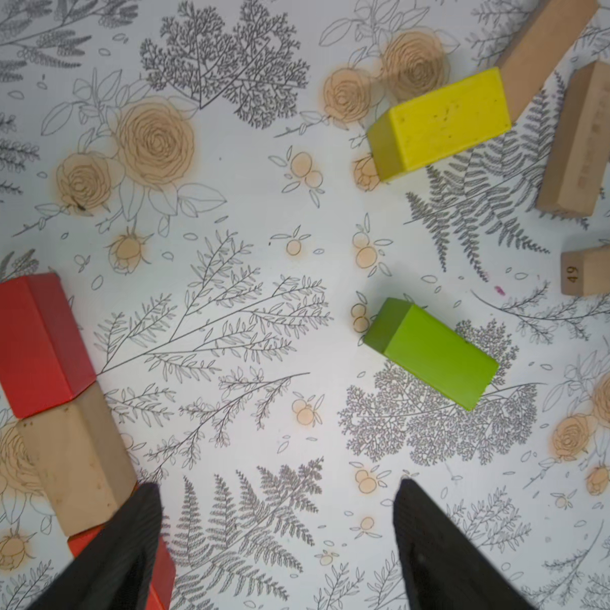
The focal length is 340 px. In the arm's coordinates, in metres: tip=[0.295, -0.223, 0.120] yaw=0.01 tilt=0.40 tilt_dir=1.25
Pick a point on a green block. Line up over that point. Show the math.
Green block: pixel (432, 353)
Where the gripper would land: (247, 378)
Gap right in the image ≈ 0.093 m
Gap up in the image ≈ 0.018 m
Image right, in the arm's axes = (cos(yaw), sin(yaw)) = (cos(0.01), sin(0.01)) = (1.000, 0.010)
Image up, in the arm's axes = (-sin(yaw), cos(yaw)) = (-0.010, 1.000)
Move = gap right × image right + gap up × image up = 0.093 × (1.000, 0.010) + 0.018 × (-0.010, 1.000) = (0.093, 0.019) m
New position = tip + move = (0.295, -0.223) + (0.093, 0.019) = (0.388, -0.204) m
Length of the move = √(0.093² + 0.019²) = 0.095 m
Lined up before the move (within 0.02 m)? 0.095 ≥ 0.02, so no
